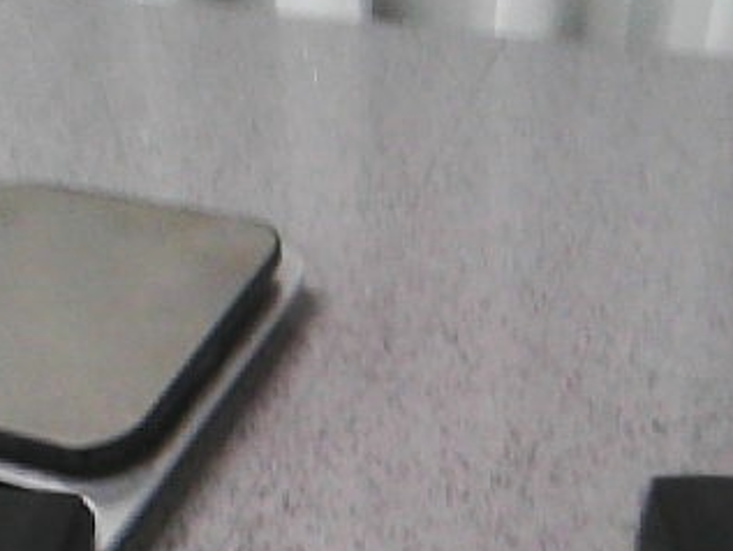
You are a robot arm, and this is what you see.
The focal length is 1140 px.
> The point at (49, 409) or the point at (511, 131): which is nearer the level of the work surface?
The point at (511, 131)
